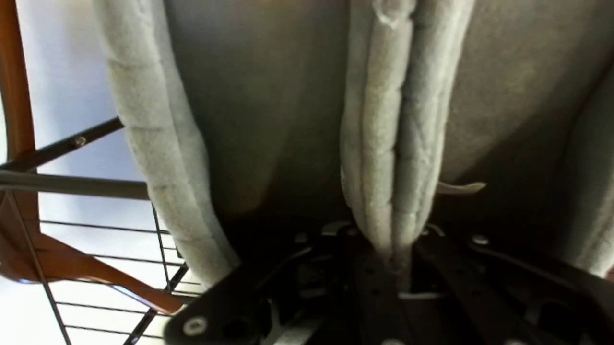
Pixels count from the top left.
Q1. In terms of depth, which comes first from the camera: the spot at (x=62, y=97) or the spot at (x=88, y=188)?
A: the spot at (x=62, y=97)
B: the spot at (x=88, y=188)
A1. B

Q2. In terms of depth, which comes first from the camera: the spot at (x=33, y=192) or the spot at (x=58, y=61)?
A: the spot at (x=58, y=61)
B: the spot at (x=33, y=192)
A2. B

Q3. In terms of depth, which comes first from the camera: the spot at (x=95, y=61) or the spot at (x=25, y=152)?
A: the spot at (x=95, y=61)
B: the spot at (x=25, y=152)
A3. B

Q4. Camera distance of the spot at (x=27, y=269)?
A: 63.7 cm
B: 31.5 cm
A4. B

